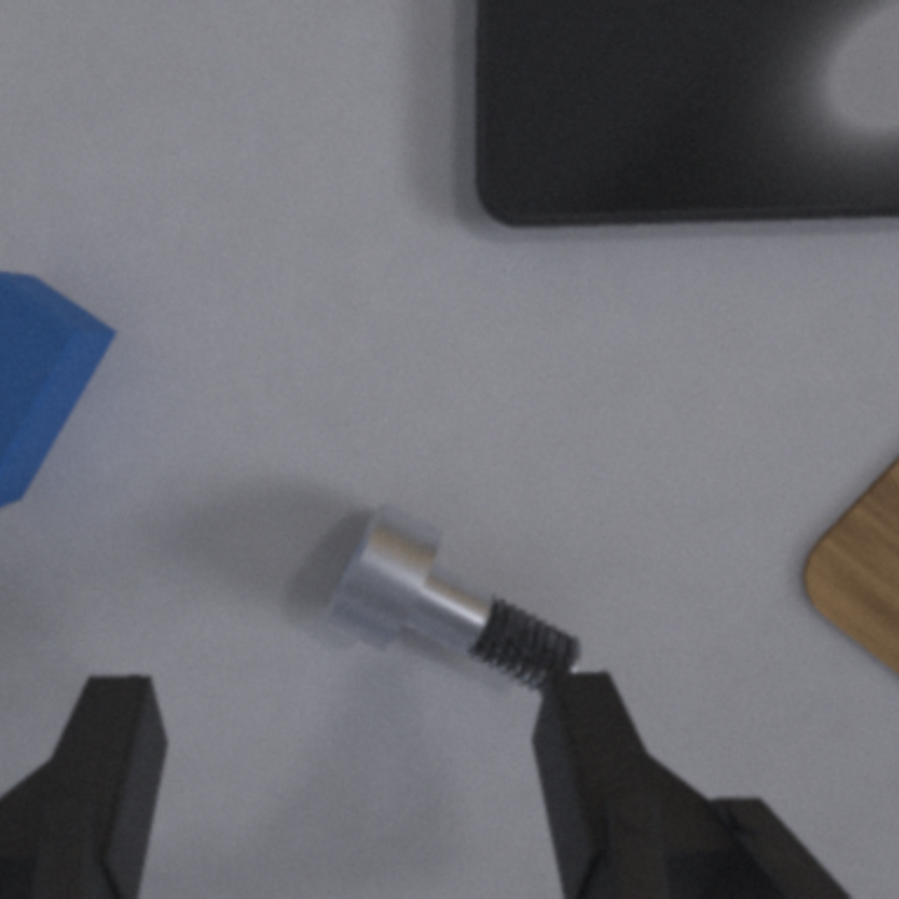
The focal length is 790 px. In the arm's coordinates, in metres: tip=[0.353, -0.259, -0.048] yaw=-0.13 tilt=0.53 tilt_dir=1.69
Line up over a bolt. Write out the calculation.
Bolt: at (441, 605)
Going straight down, the gripper lands at: (374, 625)
Gap right in the image ≈ 0.014 m
Gap up in the image ≈ 0.003 m
Image right, in the arm's axes = (cos(yaw), sin(yaw)) = (cos(-0.13), sin(-0.13)) = (0.992, -0.130)
Image up, in the arm's axes = (-sin(yaw), cos(yaw)) = (0.130, 0.992)
Move = gap right × image right + gap up × image up = 0.014 × (0.992, -0.130) + 0.003 × (0.130, 0.992) = (0.014, 0.001) m
Goal = tip + move = (0.353, -0.259) + (0.014, 0.001) = (0.367, -0.258) m
Distance to move = √(0.014² + 0.001²) = 0.014 m
Already lined up (within 0.02 m)? 0.014 < 0.02, so yes
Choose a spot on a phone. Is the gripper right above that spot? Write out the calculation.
Phone: at (715, 111)
Going straight down, the gripper lands at: (374, 625)
Gap right in the image ≈ 0.068 m
Gap up in the image ≈ 0.105 m
Image right, in the arm's axes = (cos(yaw), sin(yaw)) = (cos(-0.13), sin(-0.13)) = (0.992, -0.130)
Image up, in the arm's axes = (-sin(yaw), cos(yaw)) = (0.130, 0.992)
Move = gap right × image right + gap up × image up = 0.068 × (0.992, -0.130) + 0.105 × (0.130, 0.992) = (0.081, 0.095) m
Goal = tip + move = (0.353, -0.259) + (0.081, 0.095) = (0.434, -0.164) m
Distance to move = √(0.081² + 0.095²) = 0.125 m
Lined up (within 0.02 m)? 0.125 ≥ 0.02, so no
